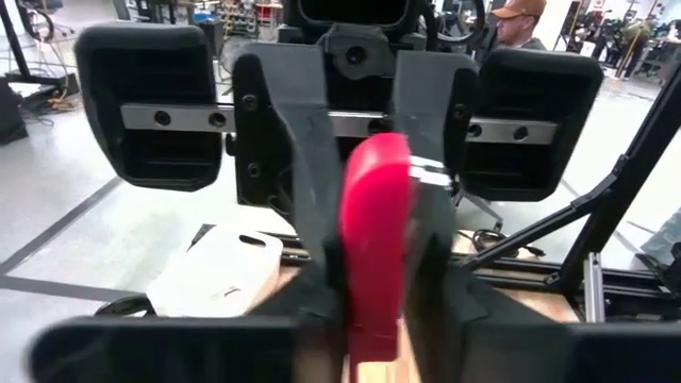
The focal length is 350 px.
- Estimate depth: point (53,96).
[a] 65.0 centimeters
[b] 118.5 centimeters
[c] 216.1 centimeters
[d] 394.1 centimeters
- d
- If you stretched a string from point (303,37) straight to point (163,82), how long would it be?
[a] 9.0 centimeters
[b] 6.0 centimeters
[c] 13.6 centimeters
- b
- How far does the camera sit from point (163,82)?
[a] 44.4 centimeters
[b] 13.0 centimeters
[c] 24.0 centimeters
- b
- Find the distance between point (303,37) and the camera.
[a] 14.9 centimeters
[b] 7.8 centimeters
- a
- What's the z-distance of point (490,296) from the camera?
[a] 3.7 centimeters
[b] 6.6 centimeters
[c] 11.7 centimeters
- b
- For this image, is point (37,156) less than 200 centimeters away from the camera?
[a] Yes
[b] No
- b
